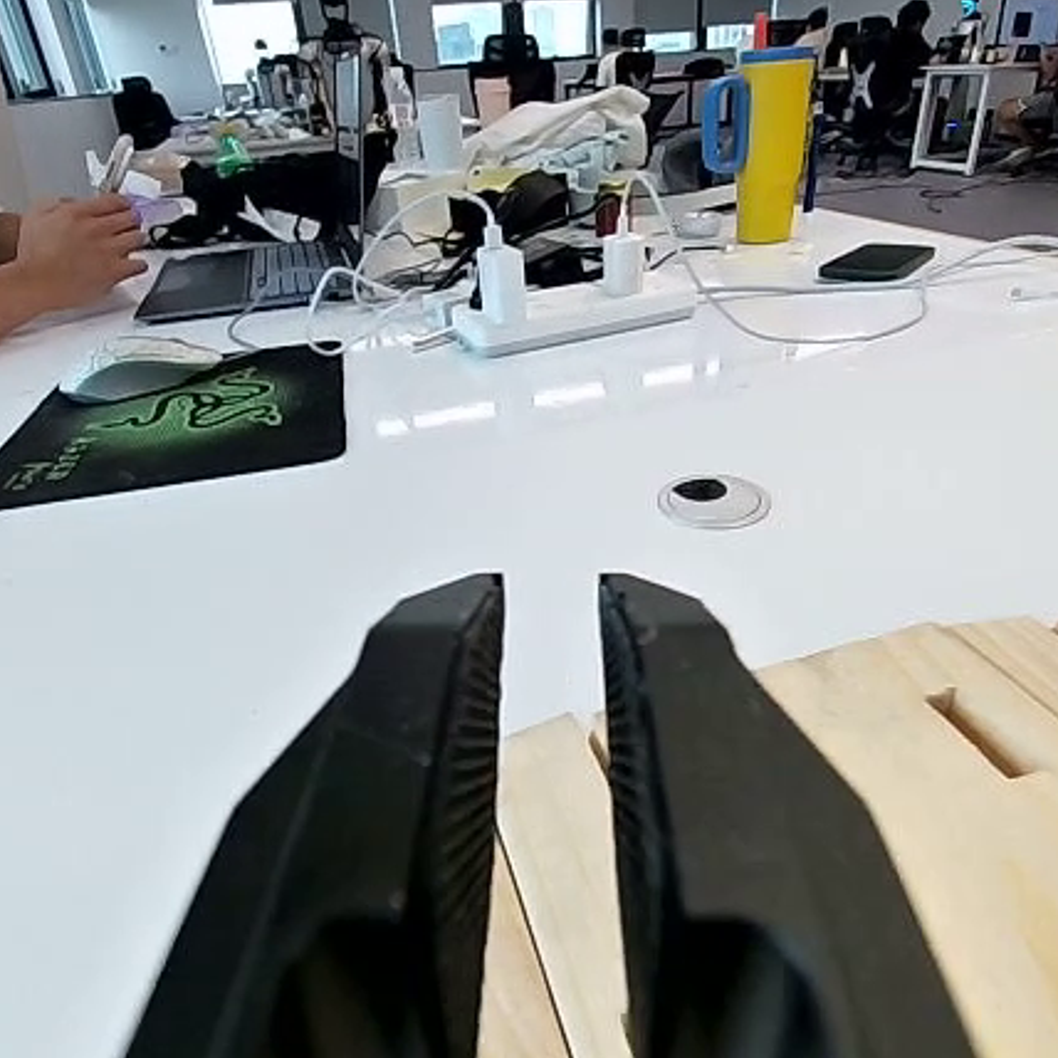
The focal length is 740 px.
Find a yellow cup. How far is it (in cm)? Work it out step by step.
Pixel: (770, 87)
Opposite edges: (705, 139), (803, 148)
Size in the image = √((803 − 705)² + (148 − 139)²) = 98 px
Real size ≈ 11.6 cm
Depth = focal length × real size ÷ size in the image = 740 × 11.6 ÷ 98 = 87.6 cm
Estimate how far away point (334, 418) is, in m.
0.548
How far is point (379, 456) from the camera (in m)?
0.490
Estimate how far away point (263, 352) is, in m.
0.700
